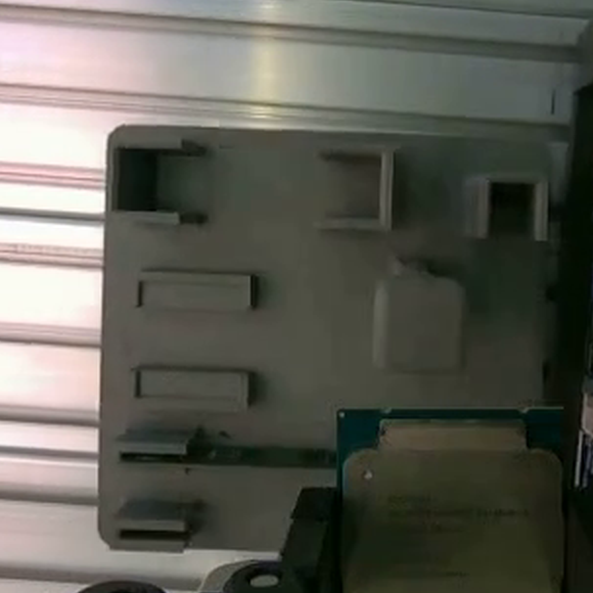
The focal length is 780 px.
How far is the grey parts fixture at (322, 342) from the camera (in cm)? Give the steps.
True size ≈ 22.0 cm
Edge pixels: (102, 336), (552, 349)
Size in the image = √((552 - 102)² + (349 - 336)²) = 450 px
Distance = focal length × true size / size in the image = 780 × 22.0 / 450 = 38.1 cm
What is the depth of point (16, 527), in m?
0.385
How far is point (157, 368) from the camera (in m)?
0.371
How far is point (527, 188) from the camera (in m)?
0.352
